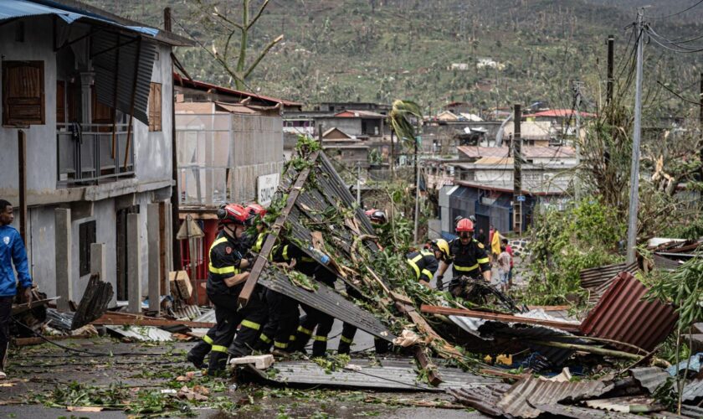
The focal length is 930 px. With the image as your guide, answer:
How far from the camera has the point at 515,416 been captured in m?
7.43

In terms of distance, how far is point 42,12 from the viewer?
11.9 meters

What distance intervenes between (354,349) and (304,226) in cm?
443

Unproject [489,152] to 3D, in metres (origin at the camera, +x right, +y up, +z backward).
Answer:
(8.63, 3.54, -58.31)

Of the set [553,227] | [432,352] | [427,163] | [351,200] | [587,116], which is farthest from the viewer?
[427,163]

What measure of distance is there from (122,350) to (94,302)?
1.04 metres

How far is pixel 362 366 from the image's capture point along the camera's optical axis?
9391 mm

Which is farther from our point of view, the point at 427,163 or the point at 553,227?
the point at 427,163

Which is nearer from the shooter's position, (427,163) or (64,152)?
(64,152)

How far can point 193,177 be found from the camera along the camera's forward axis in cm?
2655

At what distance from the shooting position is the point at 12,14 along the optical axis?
37.7ft

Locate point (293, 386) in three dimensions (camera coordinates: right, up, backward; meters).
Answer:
(-0.54, -1.64, -8.63)

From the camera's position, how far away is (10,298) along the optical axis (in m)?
9.21

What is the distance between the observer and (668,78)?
53.7m

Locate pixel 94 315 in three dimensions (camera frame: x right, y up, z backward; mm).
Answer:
(-3560, -1469, -12914)

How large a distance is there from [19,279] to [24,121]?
17.3ft

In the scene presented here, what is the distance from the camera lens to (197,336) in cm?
1402

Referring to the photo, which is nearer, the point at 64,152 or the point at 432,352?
the point at 432,352

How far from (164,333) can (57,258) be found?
2.44m

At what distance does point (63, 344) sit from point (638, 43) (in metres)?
12.6

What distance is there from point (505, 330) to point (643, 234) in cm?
1231

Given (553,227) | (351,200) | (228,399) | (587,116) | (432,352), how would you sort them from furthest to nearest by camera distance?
1. (587,116)
2. (553,227)
3. (351,200)
4. (432,352)
5. (228,399)

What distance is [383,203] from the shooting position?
4256 cm
